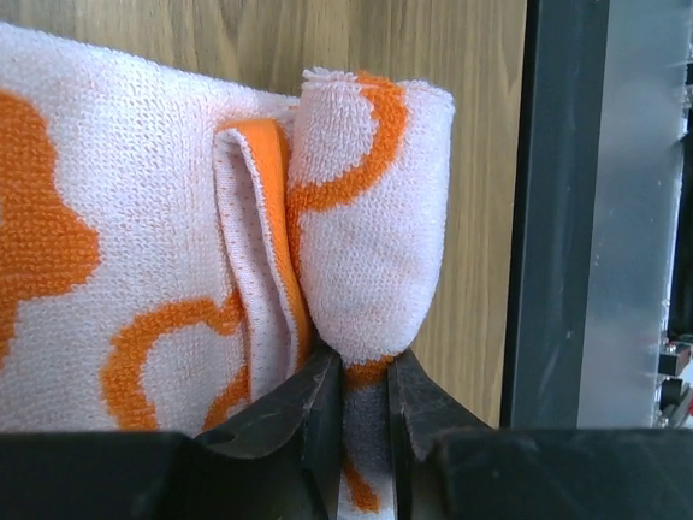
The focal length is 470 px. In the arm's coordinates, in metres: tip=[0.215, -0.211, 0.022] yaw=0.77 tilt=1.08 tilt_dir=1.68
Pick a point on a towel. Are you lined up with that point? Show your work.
Towel: at (195, 223)
Going straight down, the gripper lands at: (326, 338)
Gap right in the image ≈ -0.049 m
Gap up in the image ≈ 0.038 m
Image right, in the arm's axes = (cos(yaw), sin(yaw)) = (cos(0.77), sin(0.77)) = (0.718, 0.696)
Image up, in the arm's axes = (-sin(yaw), cos(yaw)) = (-0.696, 0.718)
Move = gap right × image right + gap up × image up = -0.049 × (0.718, 0.696) + 0.038 × (-0.696, 0.718) = (-0.062, -0.007) m
New position = tip + move = (0.215, -0.211) + (-0.062, -0.007) = (0.153, -0.218) m
Distance to move = √((-0.062)² + (-0.007)²) = 0.062 m
Lined up (within 0.02 m)? 0.062 ≥ 0.02, so no
